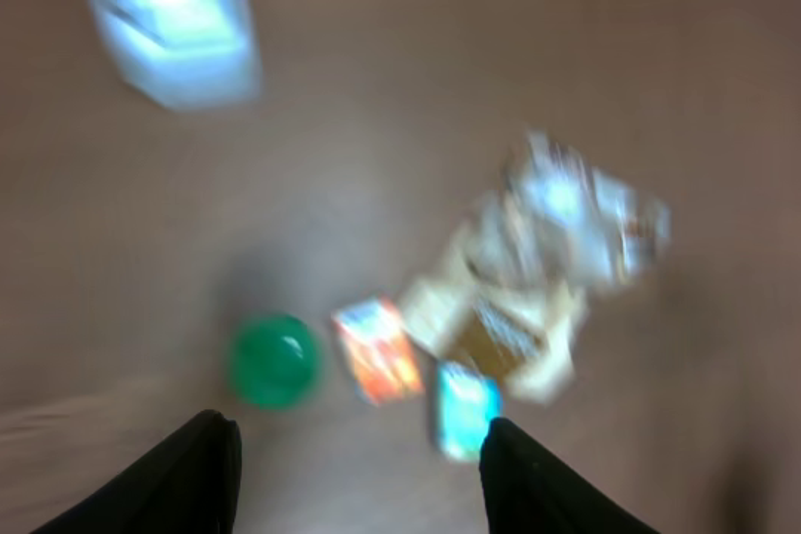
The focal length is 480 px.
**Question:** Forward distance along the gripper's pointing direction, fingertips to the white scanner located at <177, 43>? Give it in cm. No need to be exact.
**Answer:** 33

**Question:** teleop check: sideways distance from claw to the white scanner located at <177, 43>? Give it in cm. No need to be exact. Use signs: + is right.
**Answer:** -14

